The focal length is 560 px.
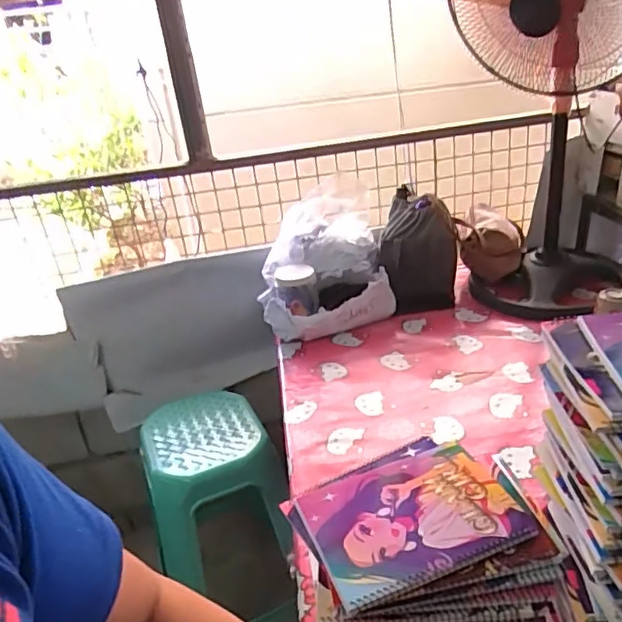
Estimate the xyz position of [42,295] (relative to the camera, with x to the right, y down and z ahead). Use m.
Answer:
(-0.693, -0.039, 1.485)

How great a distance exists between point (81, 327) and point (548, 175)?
1362 millimetres

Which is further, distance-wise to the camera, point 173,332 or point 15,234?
point 173,332

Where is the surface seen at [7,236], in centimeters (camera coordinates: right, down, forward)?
(-74.7, -18.3, 142.8)

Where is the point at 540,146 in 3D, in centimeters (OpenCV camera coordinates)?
(65.7, -47.2, 161.0)

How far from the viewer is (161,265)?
59.62 inches

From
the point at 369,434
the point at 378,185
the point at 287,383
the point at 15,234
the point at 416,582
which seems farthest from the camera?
the point at 378,185

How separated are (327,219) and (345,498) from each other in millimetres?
989

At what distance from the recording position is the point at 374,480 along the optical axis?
0.604m

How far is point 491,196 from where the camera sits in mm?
1652

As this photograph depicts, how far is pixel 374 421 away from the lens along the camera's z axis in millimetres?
1052

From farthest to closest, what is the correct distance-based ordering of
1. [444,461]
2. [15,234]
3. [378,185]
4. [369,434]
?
[378,185] → [15,234] → [369,434] → [444,461]

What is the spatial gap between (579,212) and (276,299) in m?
0.963

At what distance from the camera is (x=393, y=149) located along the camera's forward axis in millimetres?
1516

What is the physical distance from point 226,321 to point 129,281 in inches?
11.02

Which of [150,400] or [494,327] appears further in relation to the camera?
[150,400]

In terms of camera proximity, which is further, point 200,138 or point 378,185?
point 378,185

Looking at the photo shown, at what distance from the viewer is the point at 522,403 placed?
1064 mm

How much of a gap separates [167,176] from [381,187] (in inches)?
22.51

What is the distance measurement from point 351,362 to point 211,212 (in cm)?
56.6

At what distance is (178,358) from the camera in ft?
5.294

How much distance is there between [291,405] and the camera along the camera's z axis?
3.733 ft

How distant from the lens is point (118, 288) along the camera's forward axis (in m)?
1.515
